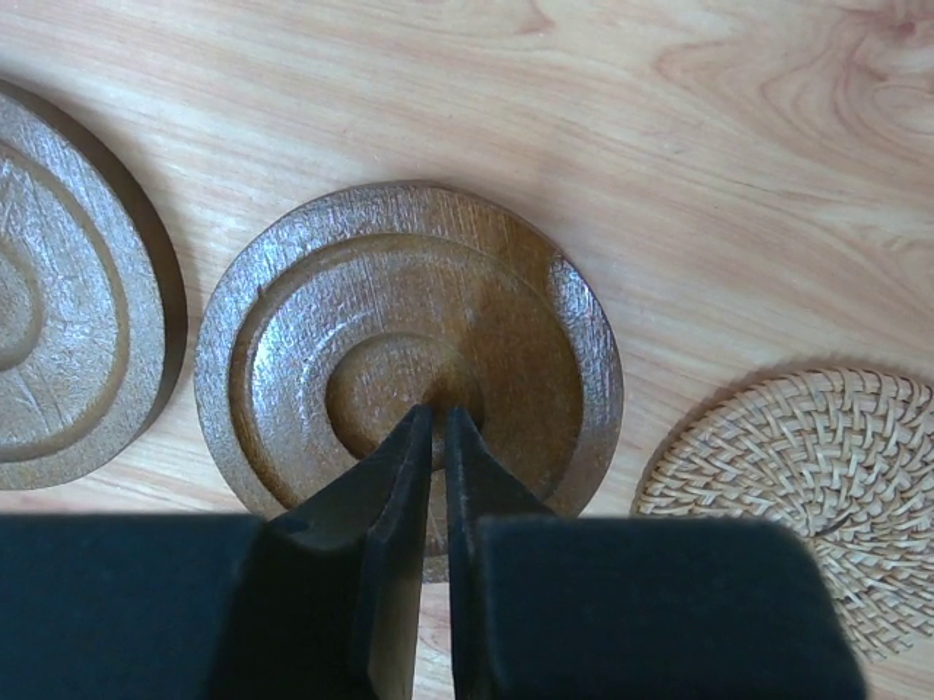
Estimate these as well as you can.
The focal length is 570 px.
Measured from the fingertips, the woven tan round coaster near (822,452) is 10 cm away.
